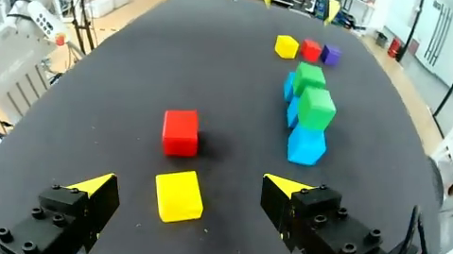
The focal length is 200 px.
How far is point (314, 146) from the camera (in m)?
0.162
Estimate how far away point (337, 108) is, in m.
0.242
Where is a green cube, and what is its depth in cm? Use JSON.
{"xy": [316, 105], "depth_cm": 15.7}
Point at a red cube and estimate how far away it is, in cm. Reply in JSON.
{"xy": [179, 135], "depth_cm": 16.4}
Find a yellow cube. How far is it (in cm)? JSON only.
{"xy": [179, 198], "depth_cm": 12.4}
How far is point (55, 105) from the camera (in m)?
0.220
